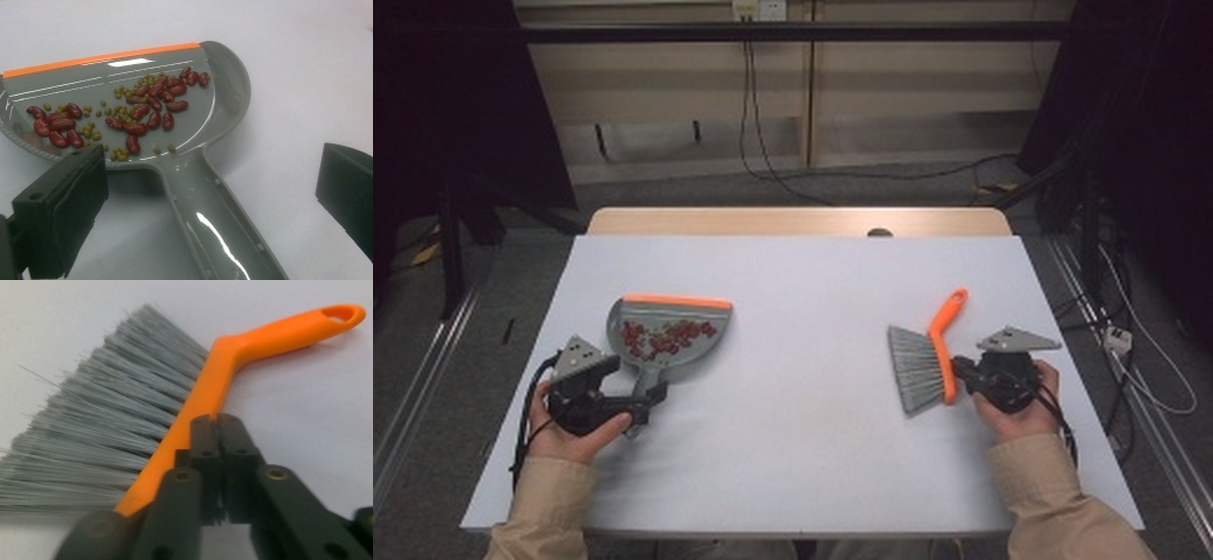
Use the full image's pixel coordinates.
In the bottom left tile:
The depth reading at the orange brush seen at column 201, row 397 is 4.6 inches.
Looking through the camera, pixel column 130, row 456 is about 4.1 inches away.
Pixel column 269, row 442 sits 5.1 inches from the camera.
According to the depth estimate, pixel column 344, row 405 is 5.7 inches from the camera.
